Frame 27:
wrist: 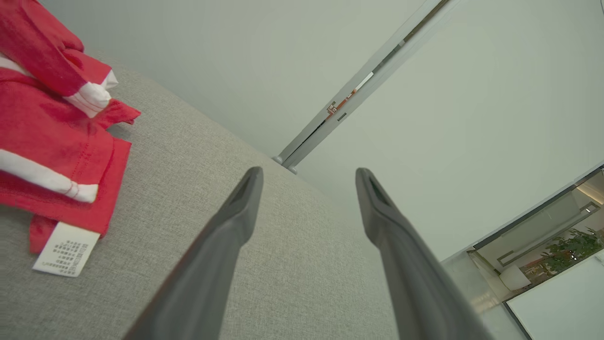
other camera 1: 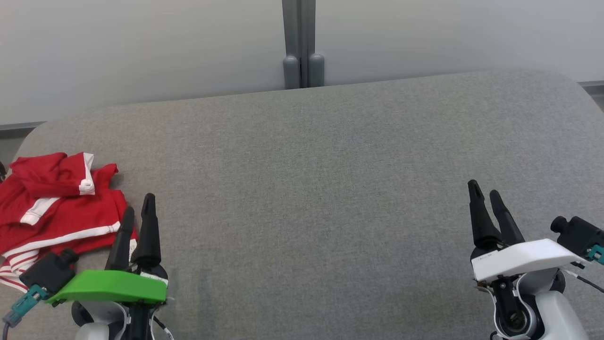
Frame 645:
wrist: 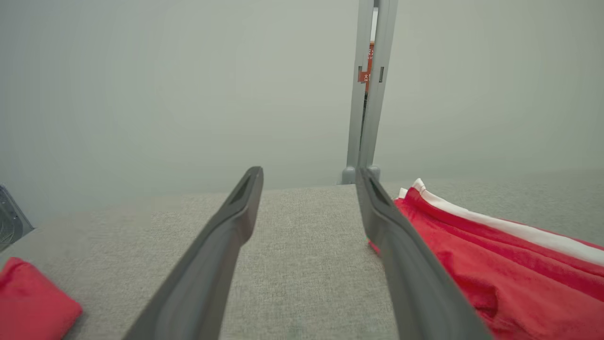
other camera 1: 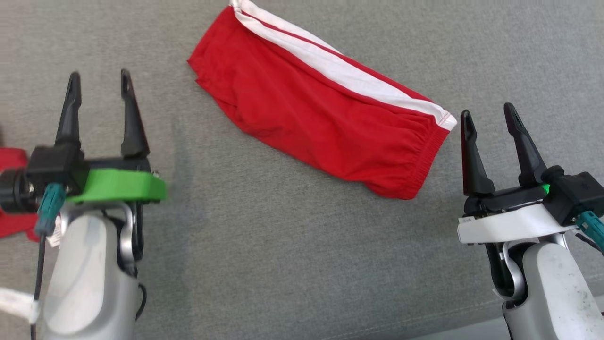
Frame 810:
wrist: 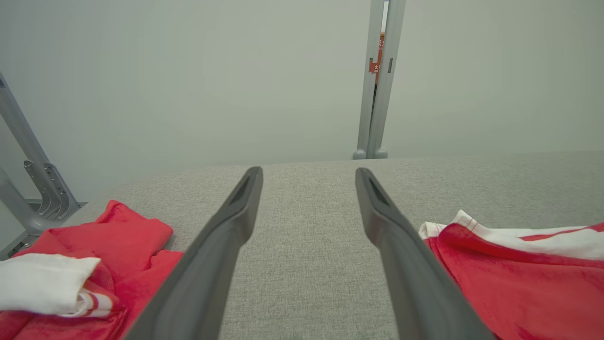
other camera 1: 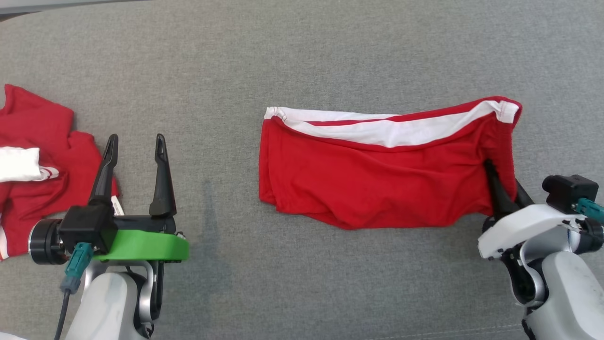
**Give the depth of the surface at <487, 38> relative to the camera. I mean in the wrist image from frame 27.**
24.9 inches, roughly.

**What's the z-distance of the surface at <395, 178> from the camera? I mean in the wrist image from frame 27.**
Roughly 34.3 inches.

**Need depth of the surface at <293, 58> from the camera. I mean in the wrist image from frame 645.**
19.7 inches.

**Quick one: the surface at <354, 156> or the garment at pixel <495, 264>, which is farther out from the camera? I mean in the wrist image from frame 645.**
My answer is the surface at <354, 156>.

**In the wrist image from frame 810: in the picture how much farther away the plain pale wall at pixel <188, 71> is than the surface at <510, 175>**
Estimated 9.3 inches.

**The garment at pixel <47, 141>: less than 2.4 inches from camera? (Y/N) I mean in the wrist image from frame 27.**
N

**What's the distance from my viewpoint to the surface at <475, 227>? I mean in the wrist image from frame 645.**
That's 8.7 inches.

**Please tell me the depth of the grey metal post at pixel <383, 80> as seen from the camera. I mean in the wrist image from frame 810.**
About 23.9 inches.

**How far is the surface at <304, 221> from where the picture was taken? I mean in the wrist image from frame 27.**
I'd say 15.1 inches.

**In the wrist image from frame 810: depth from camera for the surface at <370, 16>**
That's 21.0 inches.

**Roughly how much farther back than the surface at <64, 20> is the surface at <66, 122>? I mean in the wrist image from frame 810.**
My estimate is 4.8 inches.

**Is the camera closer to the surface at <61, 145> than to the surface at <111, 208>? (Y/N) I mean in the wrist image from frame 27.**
Y

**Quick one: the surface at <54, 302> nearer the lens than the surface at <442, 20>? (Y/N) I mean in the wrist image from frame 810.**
Y

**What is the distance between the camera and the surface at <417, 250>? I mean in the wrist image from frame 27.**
Somewhere near 2.6 inches.

